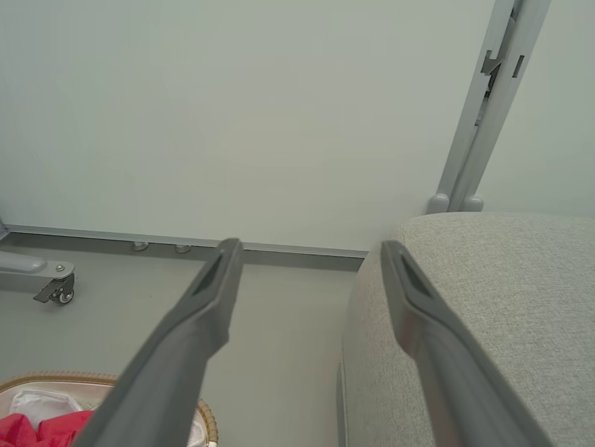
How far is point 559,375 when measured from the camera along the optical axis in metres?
0.230

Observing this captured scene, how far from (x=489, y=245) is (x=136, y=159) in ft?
2.062

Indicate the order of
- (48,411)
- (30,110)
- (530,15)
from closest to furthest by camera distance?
1. (48,411)
2. (530,15)
3. (30,110)

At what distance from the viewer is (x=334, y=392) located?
58.4cm

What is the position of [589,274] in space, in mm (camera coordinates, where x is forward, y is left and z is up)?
(310, -268, -47)

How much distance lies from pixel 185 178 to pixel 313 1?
15.60 inches

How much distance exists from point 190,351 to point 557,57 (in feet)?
2.367

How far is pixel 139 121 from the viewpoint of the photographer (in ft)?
2.098

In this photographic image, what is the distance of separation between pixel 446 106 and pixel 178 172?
52.1cm

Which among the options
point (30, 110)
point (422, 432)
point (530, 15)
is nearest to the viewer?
point (422, 432)

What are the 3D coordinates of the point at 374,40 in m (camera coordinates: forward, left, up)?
(0.555, -0.124, 0.295)

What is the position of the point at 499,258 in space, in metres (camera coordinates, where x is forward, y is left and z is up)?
(0.337, -0.198, -0.034)

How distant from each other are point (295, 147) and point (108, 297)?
1.642 feet

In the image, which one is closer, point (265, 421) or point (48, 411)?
point (48, 411)

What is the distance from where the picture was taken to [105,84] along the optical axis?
60.3 centimetres

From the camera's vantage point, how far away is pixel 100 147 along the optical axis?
669 millimetres

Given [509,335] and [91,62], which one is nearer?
[509,335]

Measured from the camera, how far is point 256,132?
0.644m

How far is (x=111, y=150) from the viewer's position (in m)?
0.673

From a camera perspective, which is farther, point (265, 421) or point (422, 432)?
point (265, 421)

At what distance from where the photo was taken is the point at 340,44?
559 mm

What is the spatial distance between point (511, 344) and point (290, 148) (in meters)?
0.498

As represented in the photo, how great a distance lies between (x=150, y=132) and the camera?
65.0 centimetres
